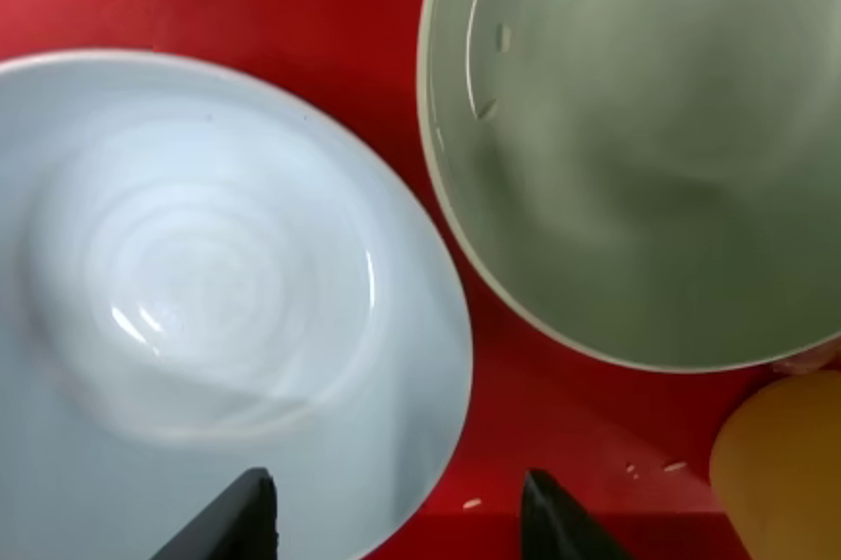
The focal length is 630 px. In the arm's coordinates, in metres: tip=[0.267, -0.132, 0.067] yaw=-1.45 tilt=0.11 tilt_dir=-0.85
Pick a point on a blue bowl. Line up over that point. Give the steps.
Blue bowl: at (130, 297)
Going straight down, the gripper lands at: (373, 312)
Offset right in the image ≈ -0.060 m
Offset up in the image ≈ 0.002 m
Image right, in the arm's axes = (cos(yaw), sin(yaw)) = (cos(-1.45), sin(-1.45)) = (0.121, -0.993)
Image up, in the arm's axes = (-sin(yaw), cos(yaw)) = (0.993, 0.121)
Move = offset right · image right + offset up · image up = -0.060 · (0.121, -0.993) + 0.002 · (0.993, 0.121) = (-0.005, 0.060) m
New position = tip + move = (0.267, -0.132) + (-0.005, 0.060) = (0.262, -0.072) m
Distance to move = √((-0.005)² + 0.060²) = 0.060 m
Lined up already (within 0.02 m)? 0.060 ≥ 0.02, so no
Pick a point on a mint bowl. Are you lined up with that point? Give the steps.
Mint bowl: at (712, 123)
Going straight down, the gripper lands at: (373, 312)
Offset right in the image ≈ 0.085 m
Offset up in the image ≈ 0.044 m
Image right, in the arm's axes = (cos(yaw), sin(yaw)) = (cos(-1.45), sin(-1.45)) = (0.121, -0.993)
Image up, in the arm's axes = (-sin(yaw), cos(yaw)) = (0.993, 0.121)
Move = offset right · image right + offset up · image up = 0.085 · (0.121, -0.993) + 0.044 · (0.993, 0.121) = (0.054, -0.079) m
New position = tip + move = (0.267, -0.132) + (0.054, -0.079) = (0.321, -0.211) m
Distance to move = √(0.054² + (-0.079)²) = 0.096 m
Lined up (within 0.02 m)? 0.096 ≥ 0.02, so no
